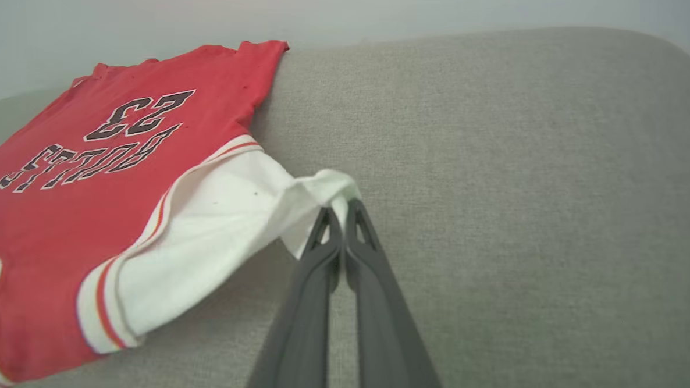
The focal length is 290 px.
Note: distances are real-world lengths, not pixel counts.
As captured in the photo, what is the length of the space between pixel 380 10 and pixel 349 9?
1.84 inches

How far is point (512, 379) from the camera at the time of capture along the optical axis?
14.1cm

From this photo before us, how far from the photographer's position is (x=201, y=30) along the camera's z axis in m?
0.472

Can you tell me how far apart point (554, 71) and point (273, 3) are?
0.392 meters

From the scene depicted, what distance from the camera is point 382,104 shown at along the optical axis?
250 millimetres

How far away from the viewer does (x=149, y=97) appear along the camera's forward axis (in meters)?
0.332

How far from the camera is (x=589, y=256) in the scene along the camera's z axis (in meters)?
0.164

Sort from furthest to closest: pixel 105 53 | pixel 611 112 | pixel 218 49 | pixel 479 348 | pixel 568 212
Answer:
1. pixel 105 53
2. pixel 218 49
3. pixel 611 112
4. pixel 568 212
5. pixel 479 348

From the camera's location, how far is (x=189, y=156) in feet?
0.789

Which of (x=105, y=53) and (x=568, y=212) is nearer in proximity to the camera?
(x=568, y=212)

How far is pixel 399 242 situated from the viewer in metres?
0.183

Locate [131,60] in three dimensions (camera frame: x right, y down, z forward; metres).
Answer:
(-0.415, -0.259, 0.530)

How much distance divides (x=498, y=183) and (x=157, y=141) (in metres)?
0.298

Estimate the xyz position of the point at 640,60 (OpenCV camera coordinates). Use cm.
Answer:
(27.1, -12.2, 24.7)

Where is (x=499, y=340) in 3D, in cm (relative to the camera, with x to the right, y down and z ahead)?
(8.2, 7.8, 15.0)

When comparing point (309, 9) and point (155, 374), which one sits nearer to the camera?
point (155, 374)

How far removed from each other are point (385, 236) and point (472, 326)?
6.9cm

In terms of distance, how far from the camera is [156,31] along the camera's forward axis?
1.566 ft

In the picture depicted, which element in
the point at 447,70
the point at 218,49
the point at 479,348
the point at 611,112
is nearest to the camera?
the point at 479,348

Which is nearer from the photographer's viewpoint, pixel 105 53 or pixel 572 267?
pixel 572 267

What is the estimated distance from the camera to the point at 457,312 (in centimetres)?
15.9

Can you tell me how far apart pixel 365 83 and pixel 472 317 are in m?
0.216

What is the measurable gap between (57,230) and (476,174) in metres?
0.323
